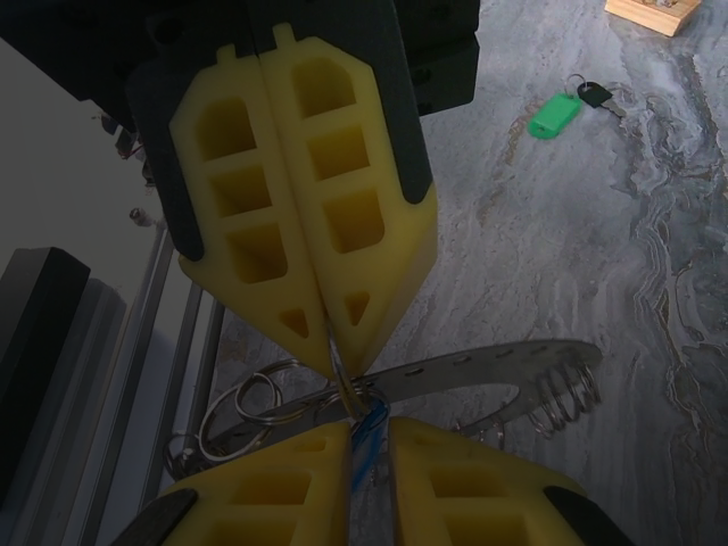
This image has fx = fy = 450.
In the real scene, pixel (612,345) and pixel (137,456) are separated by 27.1 cm, point to point.
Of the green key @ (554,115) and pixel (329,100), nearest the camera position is pixel (329,100).
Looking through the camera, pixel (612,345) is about 24.0 cm away.
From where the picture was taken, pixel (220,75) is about 8.1 cm away.
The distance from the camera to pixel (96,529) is 23.4 cm.
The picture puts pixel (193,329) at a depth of 28.2 cm.
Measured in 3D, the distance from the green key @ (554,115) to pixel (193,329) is 28.9 cm.
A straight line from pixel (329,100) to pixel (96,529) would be 26.3 cm long.
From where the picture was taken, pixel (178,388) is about 26.5 cm away.
